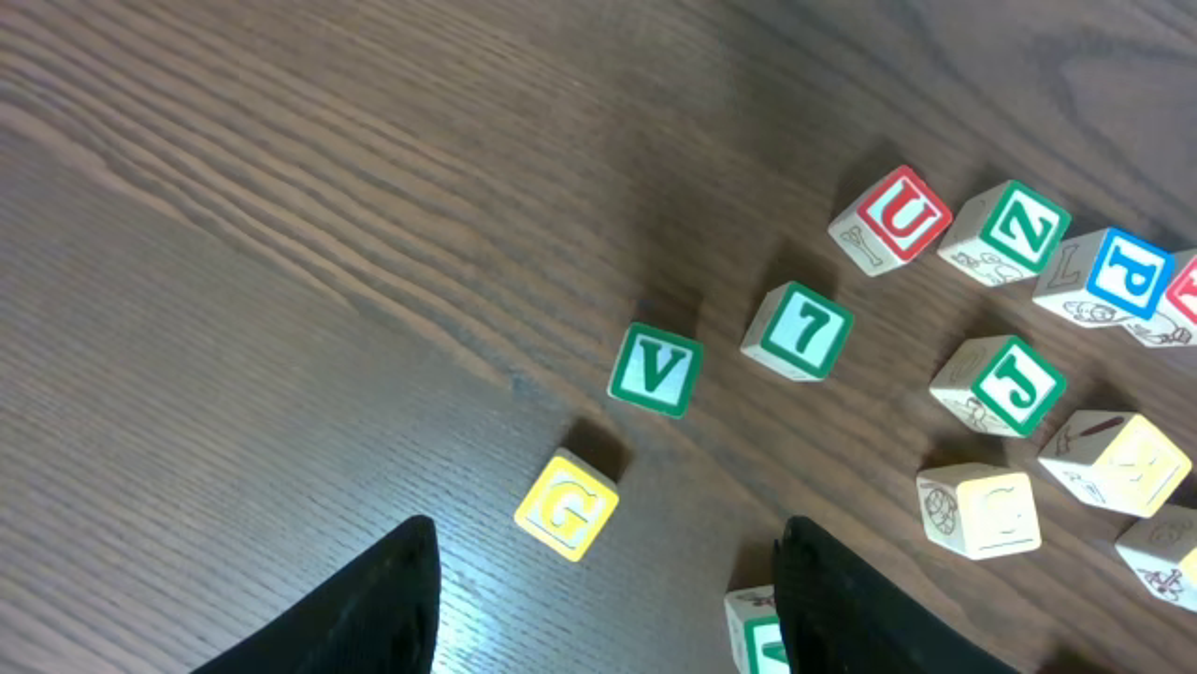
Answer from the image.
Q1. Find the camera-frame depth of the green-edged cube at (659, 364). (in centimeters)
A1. 23.3 centimeters

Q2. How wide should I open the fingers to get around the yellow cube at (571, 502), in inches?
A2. 1.2 inches

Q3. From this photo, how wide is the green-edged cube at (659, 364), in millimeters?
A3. 31 millimeters

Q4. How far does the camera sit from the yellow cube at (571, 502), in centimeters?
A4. 22.9 centimeters

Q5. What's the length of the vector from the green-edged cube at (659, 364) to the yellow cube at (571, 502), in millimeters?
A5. 62 millimeters

